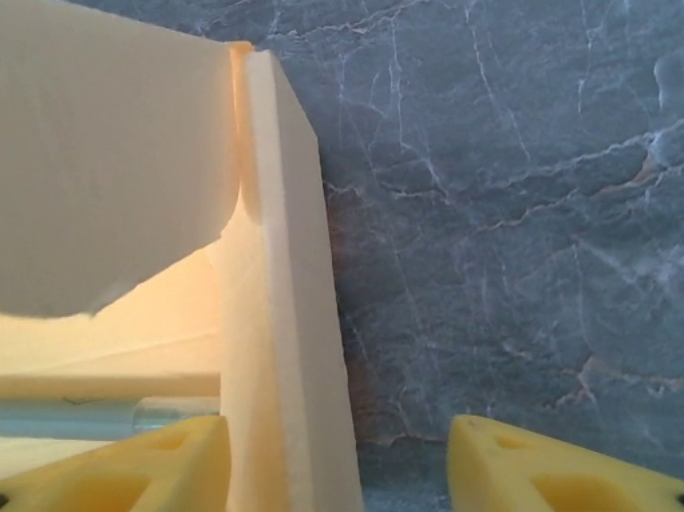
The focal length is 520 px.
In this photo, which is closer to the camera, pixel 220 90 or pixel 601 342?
pixel 220 90

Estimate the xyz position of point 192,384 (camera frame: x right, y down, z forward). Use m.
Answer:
(-0.041, 0.035, 0.143)

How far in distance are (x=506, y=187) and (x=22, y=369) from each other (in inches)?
5.95

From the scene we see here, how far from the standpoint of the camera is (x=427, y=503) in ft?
0.415

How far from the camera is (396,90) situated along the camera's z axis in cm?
14.9

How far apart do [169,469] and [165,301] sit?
85mm

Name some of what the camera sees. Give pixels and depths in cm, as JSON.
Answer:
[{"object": "end wall", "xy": [285, 328], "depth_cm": 9.5}]

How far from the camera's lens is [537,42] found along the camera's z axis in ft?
0.460

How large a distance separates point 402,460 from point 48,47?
11.4 cm

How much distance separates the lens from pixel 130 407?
0.136 metres

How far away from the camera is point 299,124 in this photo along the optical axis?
115 millimetres

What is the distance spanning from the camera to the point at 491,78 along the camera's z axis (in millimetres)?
142

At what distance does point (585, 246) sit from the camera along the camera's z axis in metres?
0.127

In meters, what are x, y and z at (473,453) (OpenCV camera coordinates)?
(0.020, 0.030, 0.079)

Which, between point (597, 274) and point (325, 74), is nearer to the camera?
point (597, 274)

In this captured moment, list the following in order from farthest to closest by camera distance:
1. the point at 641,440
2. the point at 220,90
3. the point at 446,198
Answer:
1. the point at 446,198
2. the point at 641,440
3. the point at 220,90

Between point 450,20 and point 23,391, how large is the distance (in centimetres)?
16.7

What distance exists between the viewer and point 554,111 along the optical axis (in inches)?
5.33
